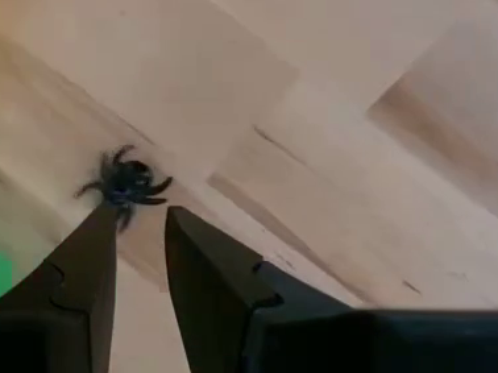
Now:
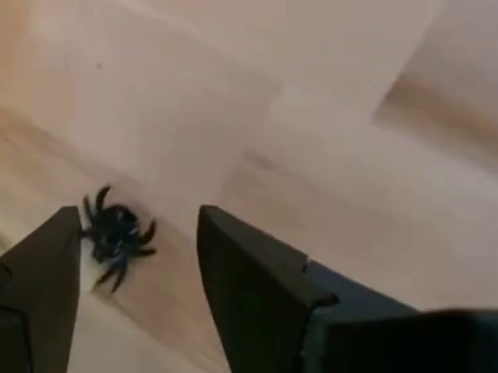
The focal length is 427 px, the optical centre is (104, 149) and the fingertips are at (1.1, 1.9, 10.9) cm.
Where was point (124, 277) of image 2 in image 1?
[129, 223]
